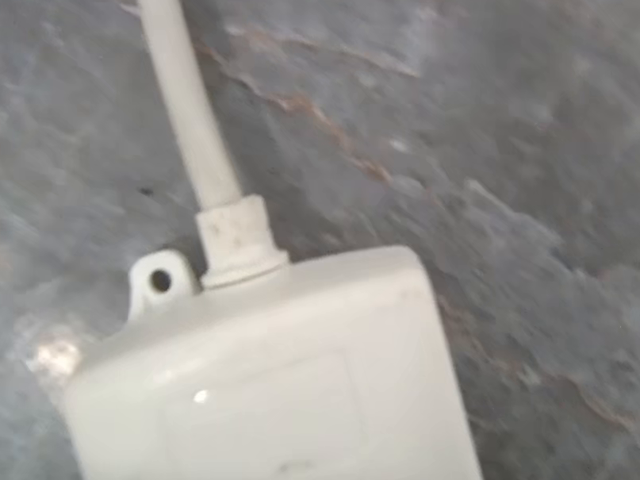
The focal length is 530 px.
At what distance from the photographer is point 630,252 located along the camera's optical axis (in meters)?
0.10

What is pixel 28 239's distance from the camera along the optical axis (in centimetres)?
9.6

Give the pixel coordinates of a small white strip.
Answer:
(283, 424)

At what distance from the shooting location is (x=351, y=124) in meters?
0.10

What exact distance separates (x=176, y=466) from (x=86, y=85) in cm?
6.3

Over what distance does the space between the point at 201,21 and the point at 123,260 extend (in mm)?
42

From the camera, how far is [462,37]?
9.4 centimetres

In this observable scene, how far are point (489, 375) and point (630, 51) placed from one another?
0.06 metres

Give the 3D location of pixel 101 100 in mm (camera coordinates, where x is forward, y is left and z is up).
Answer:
(94, 38, 23)

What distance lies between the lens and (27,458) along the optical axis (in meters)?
0.10

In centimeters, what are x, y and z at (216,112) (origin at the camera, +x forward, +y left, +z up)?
(9.5, 1.8, 2.1)

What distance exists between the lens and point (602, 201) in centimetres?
9.7

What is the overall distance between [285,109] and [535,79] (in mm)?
46

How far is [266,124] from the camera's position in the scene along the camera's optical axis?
95 mm

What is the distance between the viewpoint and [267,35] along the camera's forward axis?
3.69 inches
